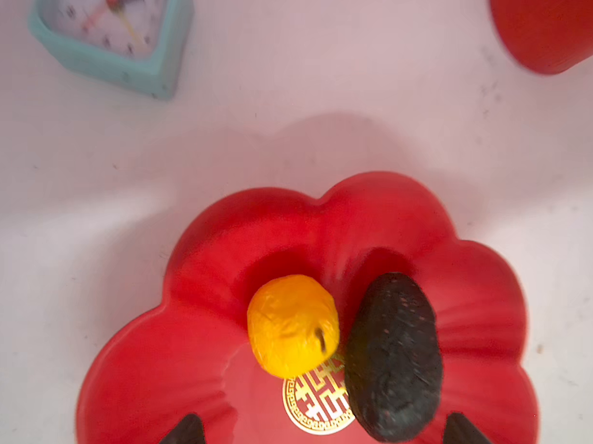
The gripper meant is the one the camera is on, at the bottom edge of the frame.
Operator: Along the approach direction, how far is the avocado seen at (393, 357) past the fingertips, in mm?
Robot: Approximately 68 mm.
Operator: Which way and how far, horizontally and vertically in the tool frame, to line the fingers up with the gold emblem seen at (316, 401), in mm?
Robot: Left by 2 mm, then down by 95 mm.
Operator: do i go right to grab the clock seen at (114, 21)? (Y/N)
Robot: N.
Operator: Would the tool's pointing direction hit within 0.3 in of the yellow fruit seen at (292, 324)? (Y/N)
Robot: N.
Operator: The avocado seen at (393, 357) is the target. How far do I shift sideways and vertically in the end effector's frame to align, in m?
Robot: Right by 0.039 m, then down by 0.036 m.
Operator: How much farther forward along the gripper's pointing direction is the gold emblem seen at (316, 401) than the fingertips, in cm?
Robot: Approximately 9.1 cm.
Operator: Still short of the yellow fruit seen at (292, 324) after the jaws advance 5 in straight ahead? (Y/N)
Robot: N.
